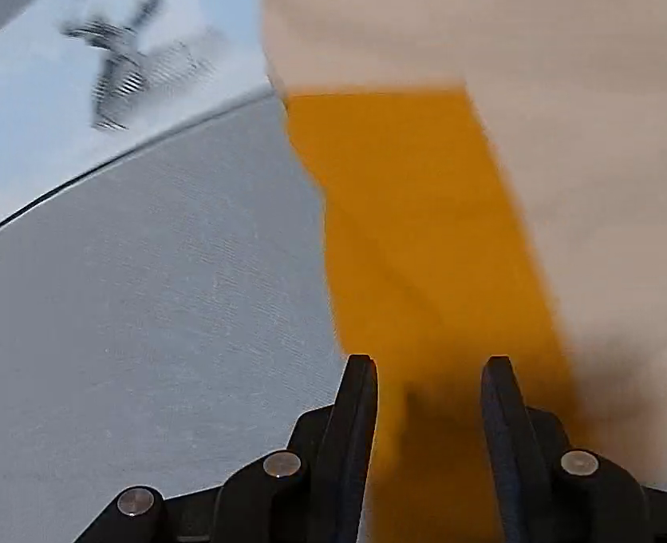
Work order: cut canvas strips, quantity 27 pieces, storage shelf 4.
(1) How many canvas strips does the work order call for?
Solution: 27 pieces
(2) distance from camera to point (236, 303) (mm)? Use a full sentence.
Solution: By my estimate, point (236, 303) is 234 mm from the camera.
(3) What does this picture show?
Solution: A black two-fingered gripper is held above grey, orange and beige fabric-like surfaces, with part of a pale blue and white printed picture at the upper left.
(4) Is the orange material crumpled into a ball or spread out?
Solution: Spread out
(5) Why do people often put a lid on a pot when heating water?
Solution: A lid keeps the heat in, so the water boils sooner.
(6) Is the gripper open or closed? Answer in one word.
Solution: Open
